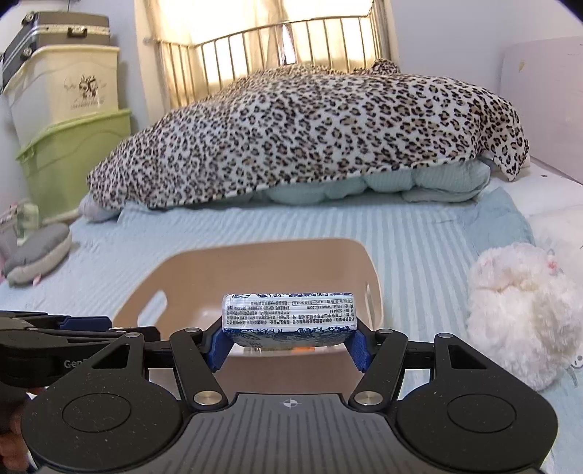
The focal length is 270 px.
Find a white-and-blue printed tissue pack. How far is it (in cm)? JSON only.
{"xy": [288, 317], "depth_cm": 10.9}
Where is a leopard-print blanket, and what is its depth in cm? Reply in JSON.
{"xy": [309, 135], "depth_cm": 64.9}
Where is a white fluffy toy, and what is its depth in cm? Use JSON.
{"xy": [517, 309], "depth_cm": 22.3}
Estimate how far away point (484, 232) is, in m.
0.512
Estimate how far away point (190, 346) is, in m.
0.083
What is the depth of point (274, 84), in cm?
72.7
